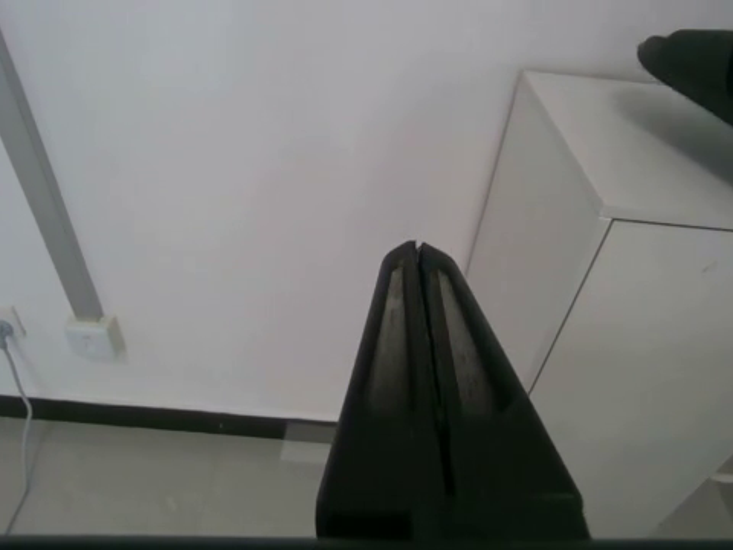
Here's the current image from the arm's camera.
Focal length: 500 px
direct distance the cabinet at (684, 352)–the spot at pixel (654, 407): 3 inches
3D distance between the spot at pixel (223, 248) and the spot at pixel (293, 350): 9 inches
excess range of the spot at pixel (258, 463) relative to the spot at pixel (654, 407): 19 inches
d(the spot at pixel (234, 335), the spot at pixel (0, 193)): 14 inches
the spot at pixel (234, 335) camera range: 31 inches
